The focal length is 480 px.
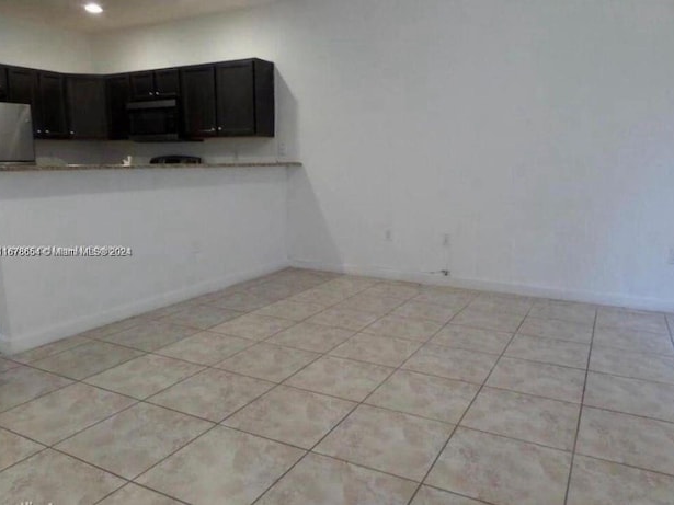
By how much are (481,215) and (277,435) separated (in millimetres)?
2823

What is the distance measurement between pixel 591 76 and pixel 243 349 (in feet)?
10.4

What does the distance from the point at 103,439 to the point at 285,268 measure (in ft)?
10.4

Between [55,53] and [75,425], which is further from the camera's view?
[55,53]

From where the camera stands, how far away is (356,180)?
457 centimetres

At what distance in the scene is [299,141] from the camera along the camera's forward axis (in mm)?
4803

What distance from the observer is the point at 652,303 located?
357cm

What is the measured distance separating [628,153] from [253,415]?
3237mm

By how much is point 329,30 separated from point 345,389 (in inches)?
138

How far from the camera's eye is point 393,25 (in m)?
4.17

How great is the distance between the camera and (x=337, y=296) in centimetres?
395

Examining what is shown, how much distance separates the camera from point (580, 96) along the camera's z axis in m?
3.58

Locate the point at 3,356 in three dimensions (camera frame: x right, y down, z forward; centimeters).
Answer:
(-187, 58, 268)

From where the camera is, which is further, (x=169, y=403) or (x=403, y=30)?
(x=403, y=30)

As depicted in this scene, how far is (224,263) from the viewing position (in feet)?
13.7

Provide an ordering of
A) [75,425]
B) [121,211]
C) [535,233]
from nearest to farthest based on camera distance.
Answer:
[75,425] → [121,211] → [535,233]

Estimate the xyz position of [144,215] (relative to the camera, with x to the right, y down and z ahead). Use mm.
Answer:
(-1386, -268, 3430)

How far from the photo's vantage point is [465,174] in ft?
13.4

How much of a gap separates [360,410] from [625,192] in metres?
2.77

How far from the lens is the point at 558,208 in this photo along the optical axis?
378 centimetres

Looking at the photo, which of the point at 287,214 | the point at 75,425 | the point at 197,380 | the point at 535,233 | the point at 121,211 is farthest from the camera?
the point at 287,214

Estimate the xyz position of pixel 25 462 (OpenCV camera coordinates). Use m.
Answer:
(-1.12, 0.76, 1.71)

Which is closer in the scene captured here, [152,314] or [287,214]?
[152,314]
